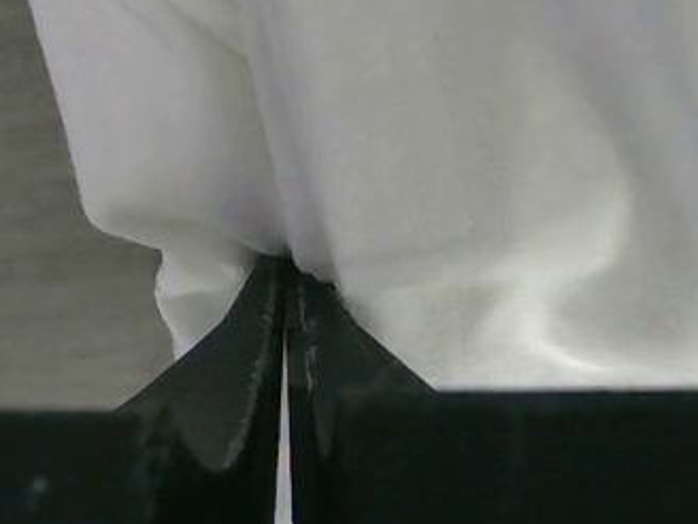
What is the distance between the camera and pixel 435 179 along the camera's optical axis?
0.451 ft

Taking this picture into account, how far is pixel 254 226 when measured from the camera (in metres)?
0.14

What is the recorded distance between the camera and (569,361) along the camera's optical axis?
160mm

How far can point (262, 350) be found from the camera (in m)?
0.10

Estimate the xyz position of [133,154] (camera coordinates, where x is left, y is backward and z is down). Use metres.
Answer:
(0.034, -0.130, -0.017)

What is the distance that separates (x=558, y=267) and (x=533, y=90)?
0.03 meters

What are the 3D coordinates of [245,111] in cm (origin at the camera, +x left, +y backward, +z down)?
(1.6, -13.1, -2.4)

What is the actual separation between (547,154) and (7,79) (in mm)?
87

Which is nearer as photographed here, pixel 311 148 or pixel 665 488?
pixel 665 488

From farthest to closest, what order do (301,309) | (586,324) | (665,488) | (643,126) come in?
(586,324)
(643,126)
(301,309)
(665,488)

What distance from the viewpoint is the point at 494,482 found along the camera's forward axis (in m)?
0.03

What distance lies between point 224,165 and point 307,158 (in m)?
0.01

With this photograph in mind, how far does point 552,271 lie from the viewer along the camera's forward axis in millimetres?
150

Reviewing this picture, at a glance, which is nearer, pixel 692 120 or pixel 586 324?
pixel 692 120

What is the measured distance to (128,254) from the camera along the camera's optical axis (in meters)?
0.15

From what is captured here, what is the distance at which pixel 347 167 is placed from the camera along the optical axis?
0.13 meters

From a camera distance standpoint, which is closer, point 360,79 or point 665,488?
point 665,488

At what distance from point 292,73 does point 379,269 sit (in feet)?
0.12

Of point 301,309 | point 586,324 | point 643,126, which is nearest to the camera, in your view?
point 301,309

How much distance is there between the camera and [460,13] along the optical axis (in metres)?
0.12

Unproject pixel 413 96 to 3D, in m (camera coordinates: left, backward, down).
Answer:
(-0.010, -0.131, -0.026)

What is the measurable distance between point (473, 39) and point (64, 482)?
108mm
